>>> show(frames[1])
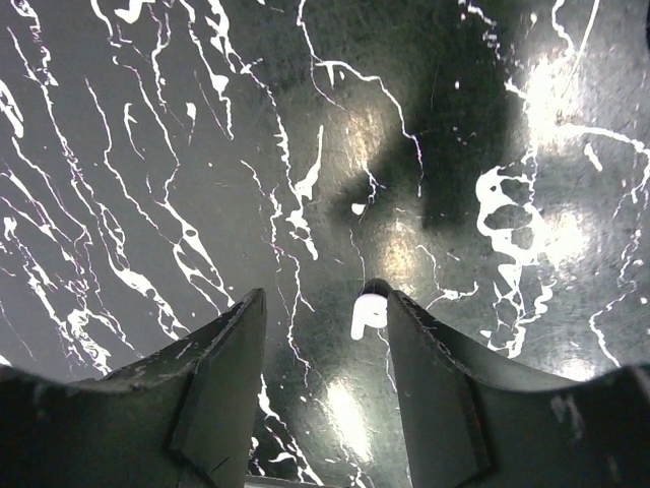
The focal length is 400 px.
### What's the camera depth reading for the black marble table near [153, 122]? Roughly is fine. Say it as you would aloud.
nineteen centimetres

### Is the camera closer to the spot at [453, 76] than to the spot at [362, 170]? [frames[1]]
yes

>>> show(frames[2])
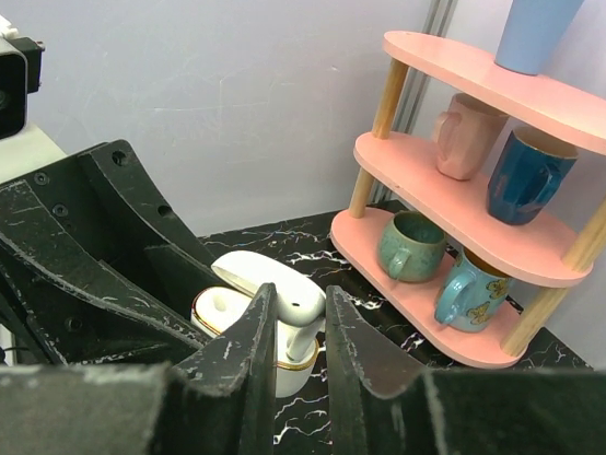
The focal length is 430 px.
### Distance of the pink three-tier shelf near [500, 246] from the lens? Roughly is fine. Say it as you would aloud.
fifty-three centimetres

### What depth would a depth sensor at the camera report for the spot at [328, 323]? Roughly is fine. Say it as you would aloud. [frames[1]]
twenty-one centimetres

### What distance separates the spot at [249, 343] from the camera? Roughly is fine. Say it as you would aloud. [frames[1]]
twelve centimetres

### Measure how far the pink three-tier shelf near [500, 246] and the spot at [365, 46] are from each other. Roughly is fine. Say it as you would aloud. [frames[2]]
forty-two centimetres

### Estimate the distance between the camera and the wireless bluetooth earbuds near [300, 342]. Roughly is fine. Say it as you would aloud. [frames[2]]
sixteen centimetres

